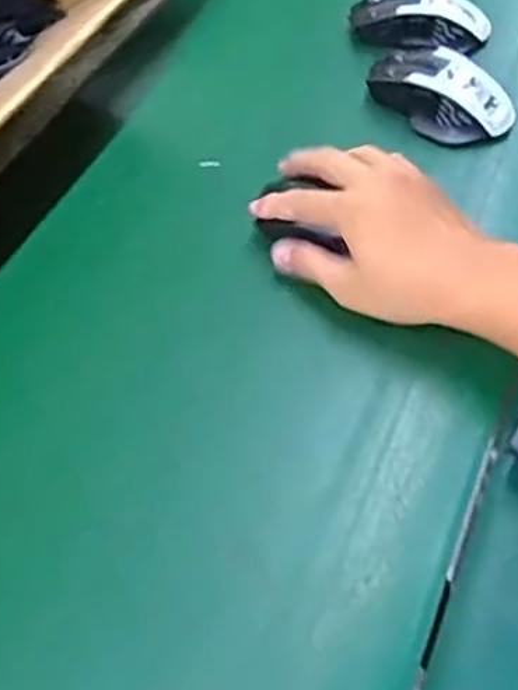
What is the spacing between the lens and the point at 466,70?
23.21 inches

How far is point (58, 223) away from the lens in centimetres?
59.1

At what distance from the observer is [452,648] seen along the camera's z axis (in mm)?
458

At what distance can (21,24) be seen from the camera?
624 millimetres

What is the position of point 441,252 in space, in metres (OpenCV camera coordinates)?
(0.103, -0.053, 0.460)

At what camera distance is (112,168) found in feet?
2.039

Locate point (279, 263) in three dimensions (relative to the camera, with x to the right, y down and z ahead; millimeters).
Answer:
(14, -54, 534)

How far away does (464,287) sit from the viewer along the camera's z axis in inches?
17.88

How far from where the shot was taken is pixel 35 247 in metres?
0.583

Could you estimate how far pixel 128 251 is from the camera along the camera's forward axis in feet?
1.919

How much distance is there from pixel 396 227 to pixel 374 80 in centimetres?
19.7

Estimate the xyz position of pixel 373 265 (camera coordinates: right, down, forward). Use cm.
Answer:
(6.7, -4.8, 48.5)

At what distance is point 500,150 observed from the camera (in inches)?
23.52
